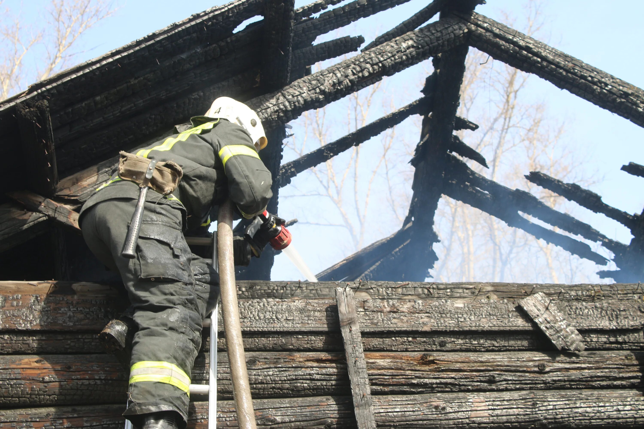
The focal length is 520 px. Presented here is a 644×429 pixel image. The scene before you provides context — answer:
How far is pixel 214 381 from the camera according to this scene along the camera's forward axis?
2.82 metres

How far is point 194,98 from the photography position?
4996 millimetres

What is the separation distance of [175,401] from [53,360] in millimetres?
1018

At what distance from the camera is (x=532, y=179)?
8656 mm

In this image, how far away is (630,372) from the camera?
3348 millimetres

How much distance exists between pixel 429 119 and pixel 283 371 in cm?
613

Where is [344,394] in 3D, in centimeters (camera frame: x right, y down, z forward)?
(13, 107, 309)

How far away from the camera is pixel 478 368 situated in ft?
10.6

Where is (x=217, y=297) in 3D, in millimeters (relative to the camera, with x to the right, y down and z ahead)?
(-625, 497, 3143)

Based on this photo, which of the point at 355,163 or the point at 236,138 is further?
the point at 355,163

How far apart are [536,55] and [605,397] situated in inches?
166

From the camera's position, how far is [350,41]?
19.9 feet

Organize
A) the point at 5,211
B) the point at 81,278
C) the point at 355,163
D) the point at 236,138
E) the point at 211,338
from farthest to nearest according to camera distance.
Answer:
1. the point at 355,163
2. the point at 81,278
3. the point at 5,211
4. the point at 236,138
5. the point at 211,338

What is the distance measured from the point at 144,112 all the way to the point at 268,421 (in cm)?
312

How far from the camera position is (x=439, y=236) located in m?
10.9

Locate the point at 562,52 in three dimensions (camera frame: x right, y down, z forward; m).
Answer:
(2.84, -1.91, 6.16)

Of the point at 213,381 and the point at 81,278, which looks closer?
the point at 213,381

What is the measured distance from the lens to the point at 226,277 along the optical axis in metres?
2.98

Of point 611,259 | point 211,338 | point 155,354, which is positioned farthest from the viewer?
point 611,259

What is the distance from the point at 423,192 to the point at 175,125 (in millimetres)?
5913

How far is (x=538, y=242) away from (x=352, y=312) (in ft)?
98.0

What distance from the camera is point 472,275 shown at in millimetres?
30422
